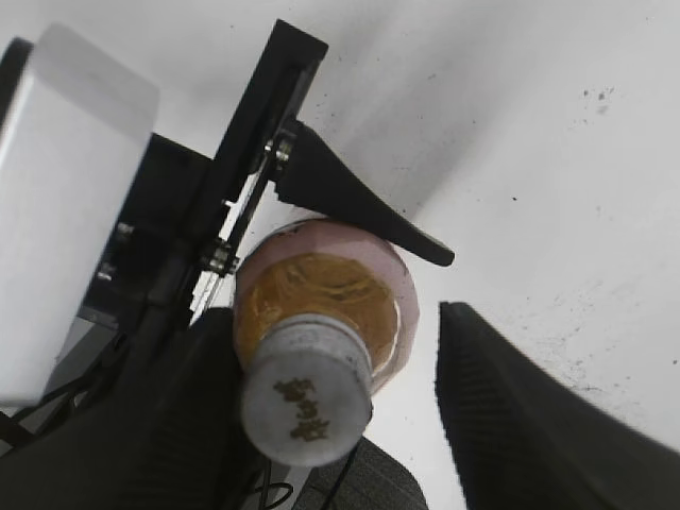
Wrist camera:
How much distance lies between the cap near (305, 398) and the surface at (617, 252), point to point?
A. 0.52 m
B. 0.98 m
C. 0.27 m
C
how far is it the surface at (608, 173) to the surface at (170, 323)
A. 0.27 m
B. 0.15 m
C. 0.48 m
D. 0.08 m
A
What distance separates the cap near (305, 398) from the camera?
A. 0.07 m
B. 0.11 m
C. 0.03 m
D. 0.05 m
B
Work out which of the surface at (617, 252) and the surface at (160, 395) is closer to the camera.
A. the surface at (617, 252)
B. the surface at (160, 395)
B
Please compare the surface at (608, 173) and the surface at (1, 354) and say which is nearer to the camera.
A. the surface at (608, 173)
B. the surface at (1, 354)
B
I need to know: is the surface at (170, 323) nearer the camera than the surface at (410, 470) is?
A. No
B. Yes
B
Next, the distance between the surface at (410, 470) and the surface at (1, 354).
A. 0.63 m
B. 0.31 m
B
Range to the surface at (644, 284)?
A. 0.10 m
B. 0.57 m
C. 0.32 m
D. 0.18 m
C
